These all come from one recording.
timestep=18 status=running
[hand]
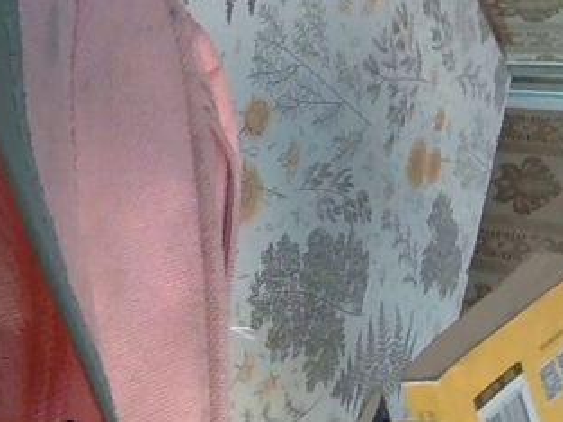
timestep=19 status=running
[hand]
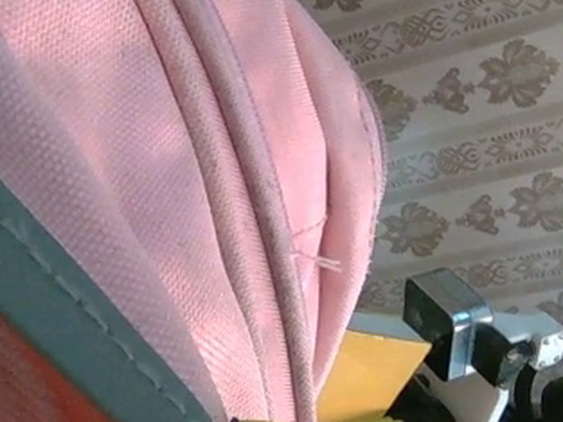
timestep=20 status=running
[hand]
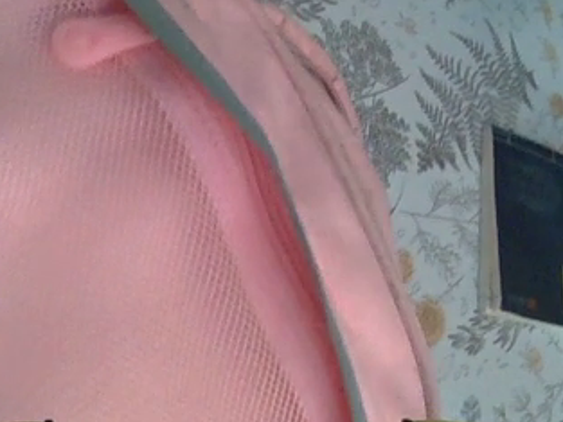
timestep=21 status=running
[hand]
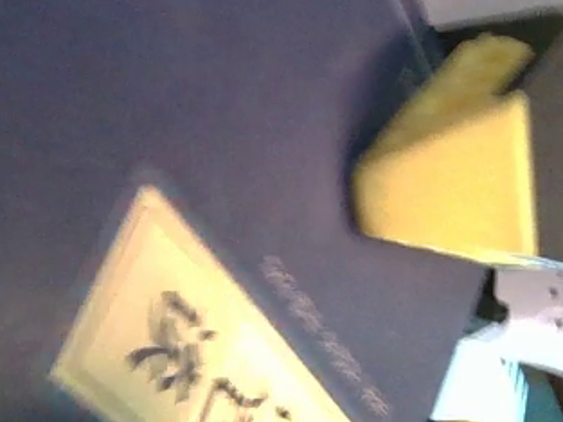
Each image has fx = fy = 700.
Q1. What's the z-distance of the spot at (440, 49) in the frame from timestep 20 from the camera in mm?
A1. 485

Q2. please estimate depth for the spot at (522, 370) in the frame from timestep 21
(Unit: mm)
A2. 985

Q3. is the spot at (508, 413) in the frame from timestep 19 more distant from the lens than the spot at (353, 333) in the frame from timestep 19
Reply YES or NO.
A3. YES

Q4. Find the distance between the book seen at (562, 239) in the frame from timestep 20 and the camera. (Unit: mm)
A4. 518

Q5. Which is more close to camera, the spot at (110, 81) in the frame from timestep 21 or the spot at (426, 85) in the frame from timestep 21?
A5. spot at (110, 81) in the frame from timestep 21

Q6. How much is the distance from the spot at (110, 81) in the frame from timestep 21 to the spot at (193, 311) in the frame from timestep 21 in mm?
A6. 36

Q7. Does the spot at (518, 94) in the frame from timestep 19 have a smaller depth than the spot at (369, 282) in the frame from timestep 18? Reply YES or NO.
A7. NO

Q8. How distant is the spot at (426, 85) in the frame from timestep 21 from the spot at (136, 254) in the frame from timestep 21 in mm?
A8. 93

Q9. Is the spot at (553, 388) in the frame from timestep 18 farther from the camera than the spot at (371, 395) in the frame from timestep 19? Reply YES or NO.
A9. NO

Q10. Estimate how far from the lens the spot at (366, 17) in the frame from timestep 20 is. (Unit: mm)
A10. 447

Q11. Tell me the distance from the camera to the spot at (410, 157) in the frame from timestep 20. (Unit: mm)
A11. 452

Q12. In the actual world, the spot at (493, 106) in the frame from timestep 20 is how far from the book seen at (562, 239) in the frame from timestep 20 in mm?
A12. 107

